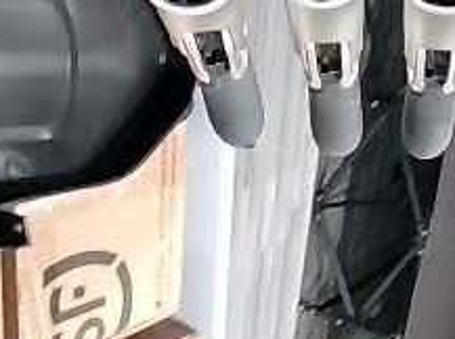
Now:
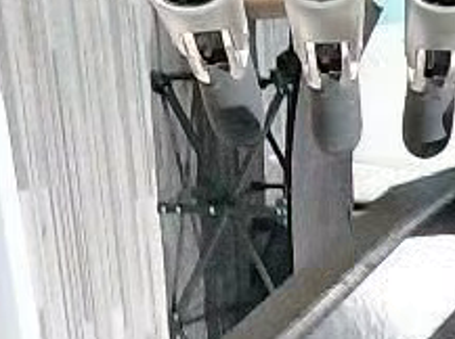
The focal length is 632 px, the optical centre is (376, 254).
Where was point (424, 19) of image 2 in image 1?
on the gripper
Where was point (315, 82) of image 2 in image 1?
on the gripper
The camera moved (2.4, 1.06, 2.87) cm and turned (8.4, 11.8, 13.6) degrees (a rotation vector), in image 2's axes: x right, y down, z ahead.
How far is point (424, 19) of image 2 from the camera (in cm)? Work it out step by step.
Match in image 1: it moves with the camera, so can't triangulate
Depth by eye ≈ 13.9 cm
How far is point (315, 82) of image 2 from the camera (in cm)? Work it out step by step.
Match in image 1: it moves with the camera, so can't triangulate
Depth by eye ≈ 16.8 cm
